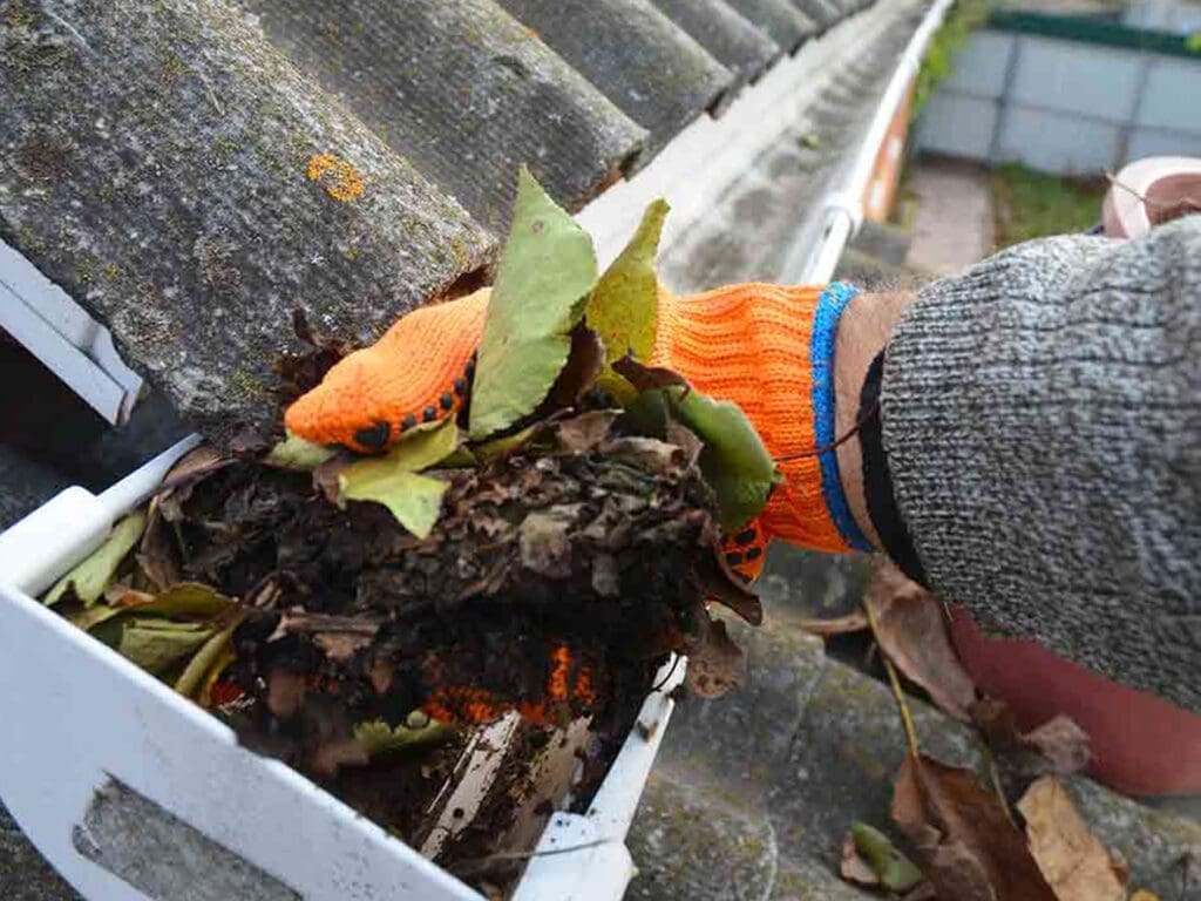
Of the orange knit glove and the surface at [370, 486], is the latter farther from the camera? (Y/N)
N
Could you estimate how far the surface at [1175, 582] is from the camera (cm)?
50.9 cm
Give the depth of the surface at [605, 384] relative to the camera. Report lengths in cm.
54.9 cm
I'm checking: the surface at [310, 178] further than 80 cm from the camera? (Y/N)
N
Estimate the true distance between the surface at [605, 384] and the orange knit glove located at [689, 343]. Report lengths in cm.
8.6 cm
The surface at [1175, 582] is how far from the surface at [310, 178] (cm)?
30.5 cm
